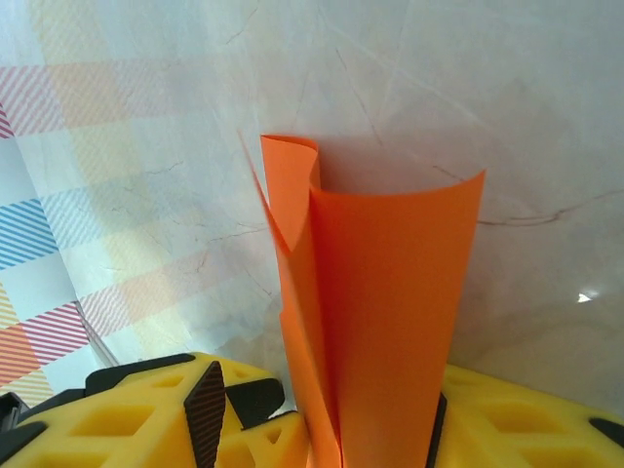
Q: gripper has to go left to reach the orange sheet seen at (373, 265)?
A: nope
